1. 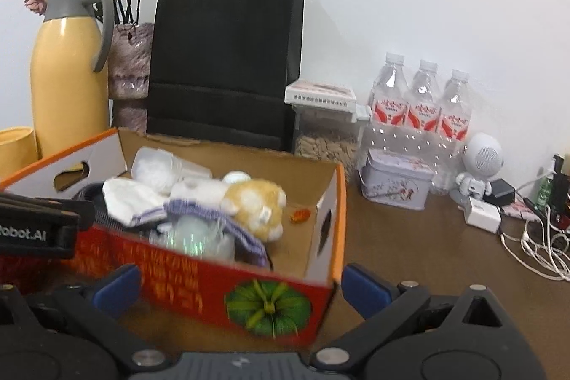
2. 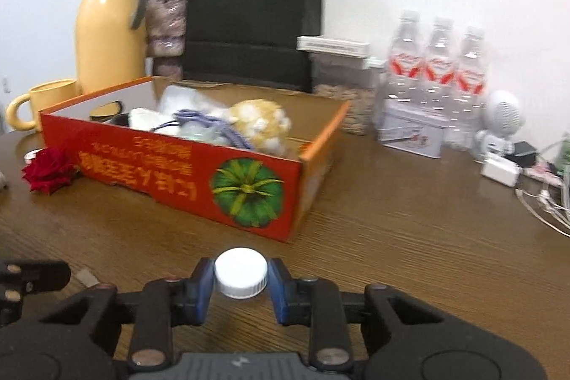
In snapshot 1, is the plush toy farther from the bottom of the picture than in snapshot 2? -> No
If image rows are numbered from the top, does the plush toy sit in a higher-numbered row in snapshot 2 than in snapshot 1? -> No
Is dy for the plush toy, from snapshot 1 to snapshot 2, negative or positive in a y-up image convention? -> Positive
